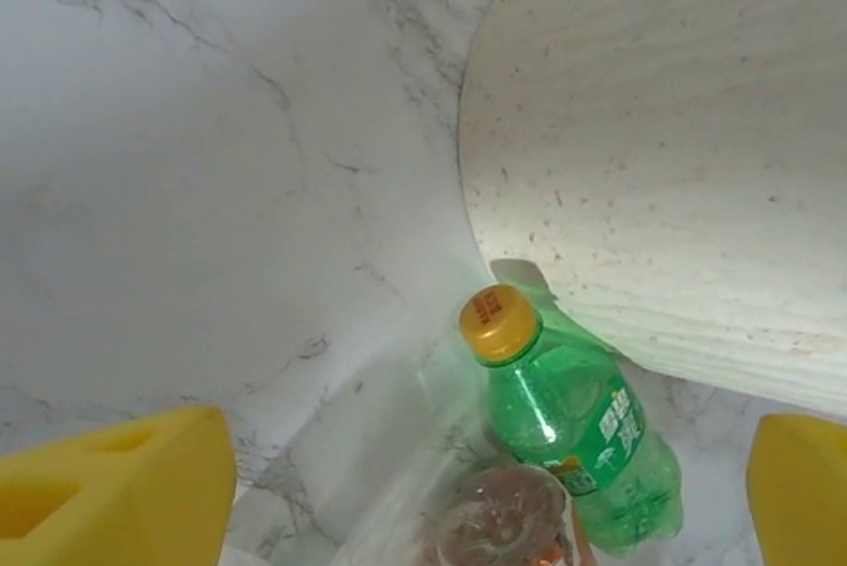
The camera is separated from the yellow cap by 281 millimetres.
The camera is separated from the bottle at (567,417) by 294 millimetres.
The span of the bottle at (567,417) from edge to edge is 57 millimetres.
